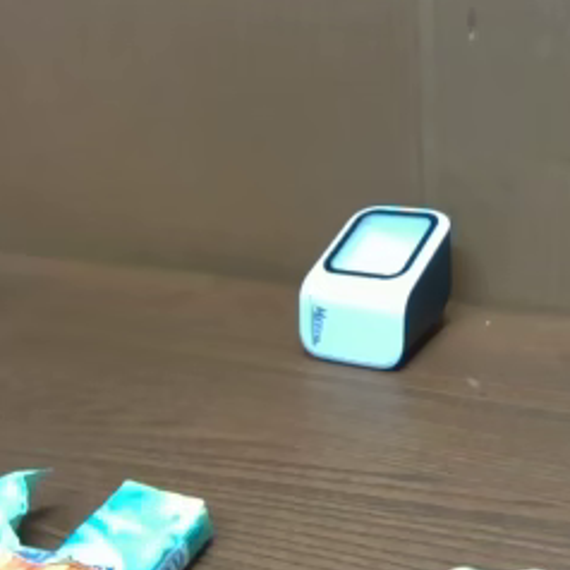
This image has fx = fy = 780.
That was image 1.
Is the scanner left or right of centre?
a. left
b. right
b

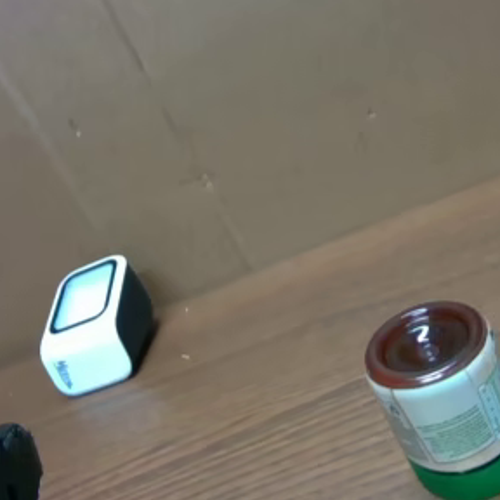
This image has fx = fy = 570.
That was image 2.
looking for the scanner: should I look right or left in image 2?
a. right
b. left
b

